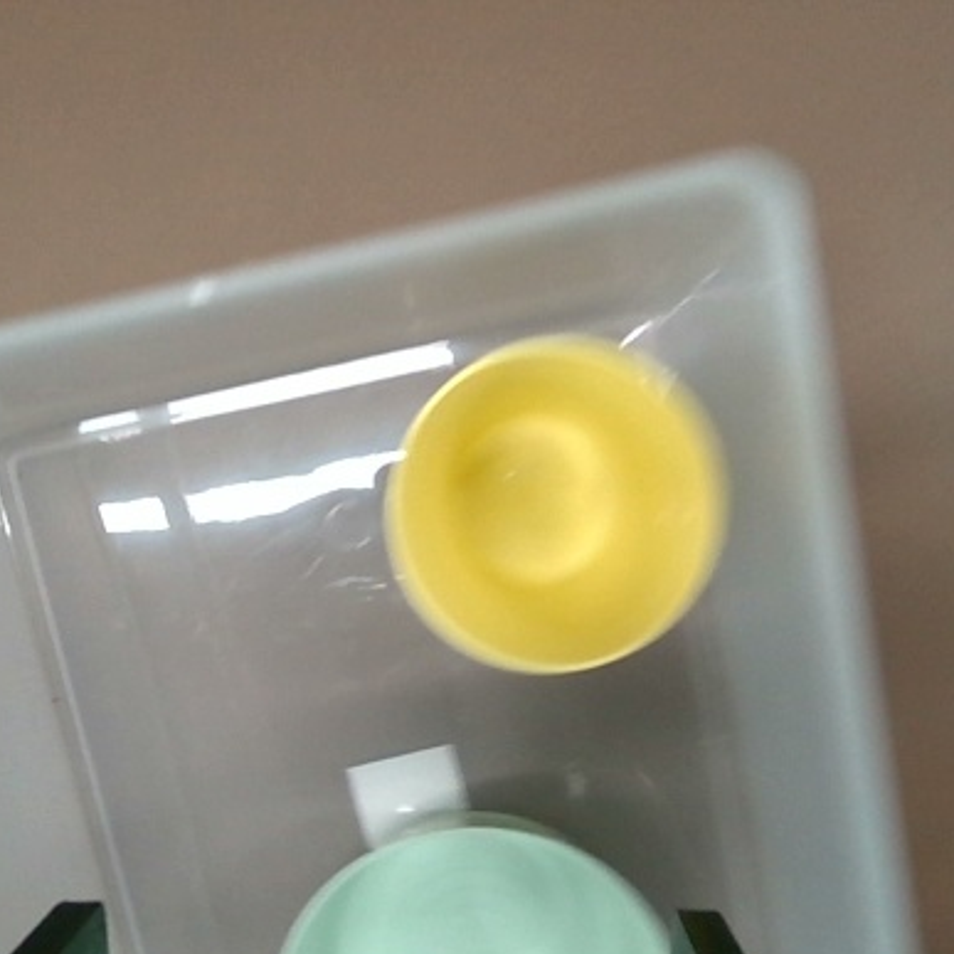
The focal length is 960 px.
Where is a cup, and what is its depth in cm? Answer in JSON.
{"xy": [558, 479], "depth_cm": 29.1}
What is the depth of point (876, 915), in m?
0.32
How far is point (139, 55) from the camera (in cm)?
29.5
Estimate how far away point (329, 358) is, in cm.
30.0
